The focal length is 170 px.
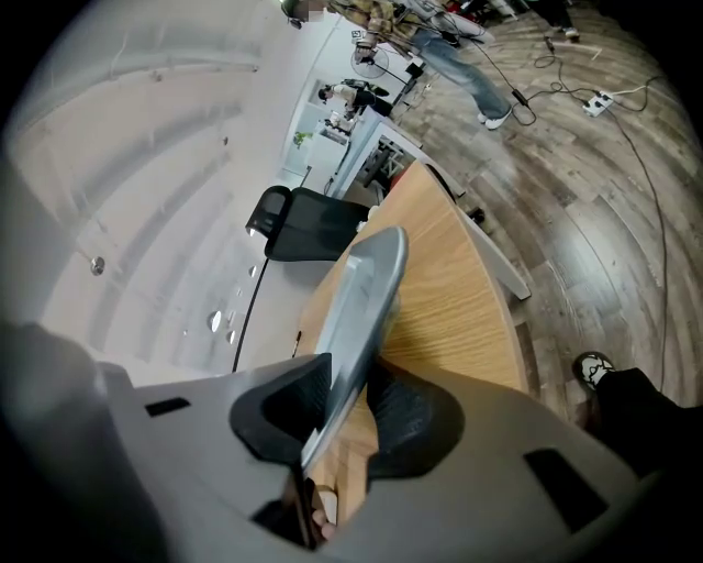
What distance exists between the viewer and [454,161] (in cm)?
104.8

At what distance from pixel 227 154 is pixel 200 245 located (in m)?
2.616

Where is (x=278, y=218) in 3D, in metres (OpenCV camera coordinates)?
(-0.375, -0.289, 0.796)

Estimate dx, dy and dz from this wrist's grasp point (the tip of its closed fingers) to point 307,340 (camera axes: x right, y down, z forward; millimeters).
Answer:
(-137, 166, 408)

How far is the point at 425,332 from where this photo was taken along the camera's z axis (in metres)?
0.139

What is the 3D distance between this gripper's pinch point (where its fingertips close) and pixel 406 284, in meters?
0.112

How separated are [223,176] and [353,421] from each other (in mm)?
5749

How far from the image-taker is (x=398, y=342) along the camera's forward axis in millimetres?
166

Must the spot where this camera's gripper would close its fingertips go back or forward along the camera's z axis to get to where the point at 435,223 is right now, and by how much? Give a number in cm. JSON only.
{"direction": "forward", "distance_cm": 5.9}

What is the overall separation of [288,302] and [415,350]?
758mm

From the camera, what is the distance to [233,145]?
3.181 meters

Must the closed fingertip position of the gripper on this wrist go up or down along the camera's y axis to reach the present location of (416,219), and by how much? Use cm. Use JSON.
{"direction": "up", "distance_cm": 12.2}

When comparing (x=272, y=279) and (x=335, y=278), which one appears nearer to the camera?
(x=335, y=278)

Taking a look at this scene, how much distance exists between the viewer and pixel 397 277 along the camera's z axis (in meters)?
0.092

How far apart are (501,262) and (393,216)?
0.337 metres

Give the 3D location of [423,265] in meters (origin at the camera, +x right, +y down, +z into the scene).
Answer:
(0.077, -0.009, 0.167)

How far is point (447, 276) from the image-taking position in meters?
0.135

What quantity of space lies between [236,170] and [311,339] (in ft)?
18.566

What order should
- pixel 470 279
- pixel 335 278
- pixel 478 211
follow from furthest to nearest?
pixel 478 211 → pixel 335 278 → pixel 470 279

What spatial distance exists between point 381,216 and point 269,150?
16.998 ft

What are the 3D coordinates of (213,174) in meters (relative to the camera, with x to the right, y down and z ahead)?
(-3.492, -2.538, 3.100)

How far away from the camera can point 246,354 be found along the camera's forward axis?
0.596m

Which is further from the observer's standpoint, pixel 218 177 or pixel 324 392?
pixel 218 177

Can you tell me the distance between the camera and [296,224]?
811 mm

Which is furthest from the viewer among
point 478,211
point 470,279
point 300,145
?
point 300,145

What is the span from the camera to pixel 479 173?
827 millimetres

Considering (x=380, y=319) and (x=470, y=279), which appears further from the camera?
(x=470, y=279)
